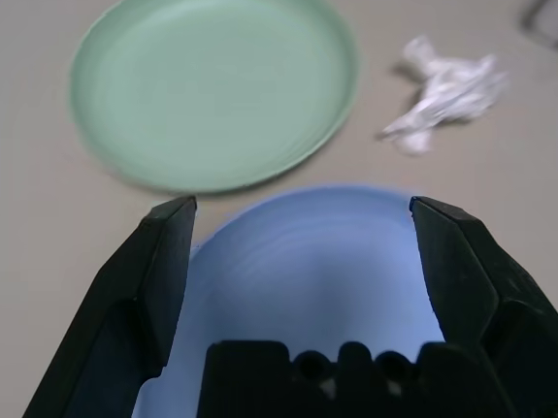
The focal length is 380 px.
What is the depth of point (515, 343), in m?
0.07
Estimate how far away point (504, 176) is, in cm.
23.2
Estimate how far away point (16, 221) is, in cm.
22.8
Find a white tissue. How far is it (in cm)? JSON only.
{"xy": [461, 88], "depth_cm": 24.0}
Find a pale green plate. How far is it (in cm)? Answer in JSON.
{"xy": [214, 79], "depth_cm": 26.6}
